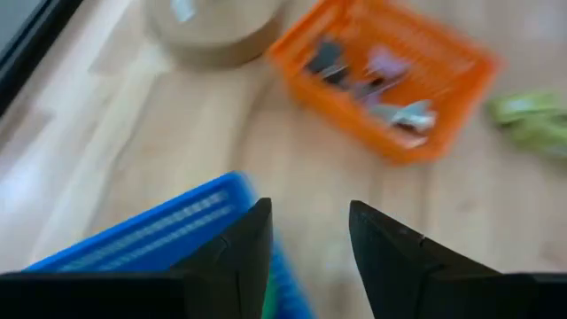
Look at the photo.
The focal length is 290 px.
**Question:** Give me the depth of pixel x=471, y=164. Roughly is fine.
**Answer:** 30 centimetres

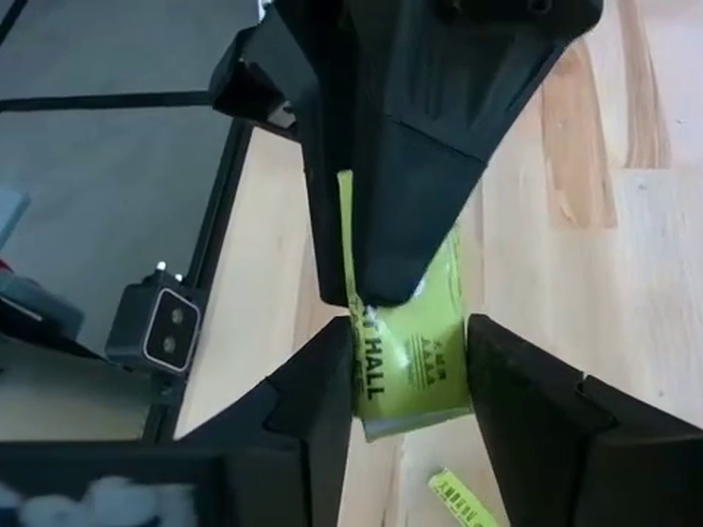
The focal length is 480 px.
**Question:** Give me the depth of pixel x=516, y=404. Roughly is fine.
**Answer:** 8 centimetres

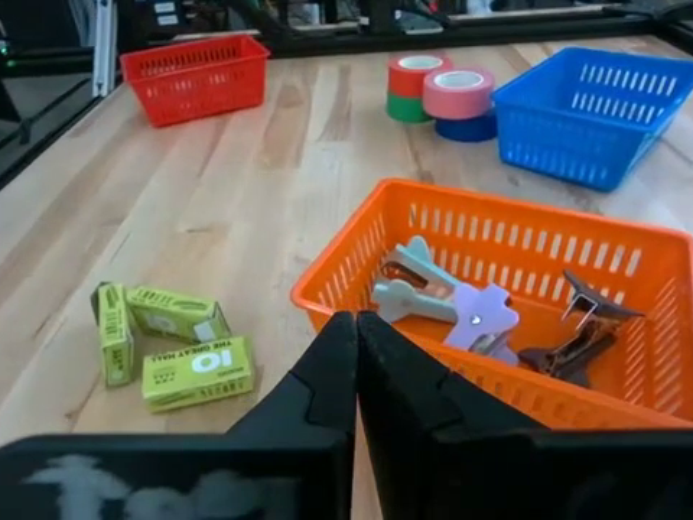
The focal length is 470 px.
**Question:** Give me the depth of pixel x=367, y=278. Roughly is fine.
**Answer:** 26 centimetres

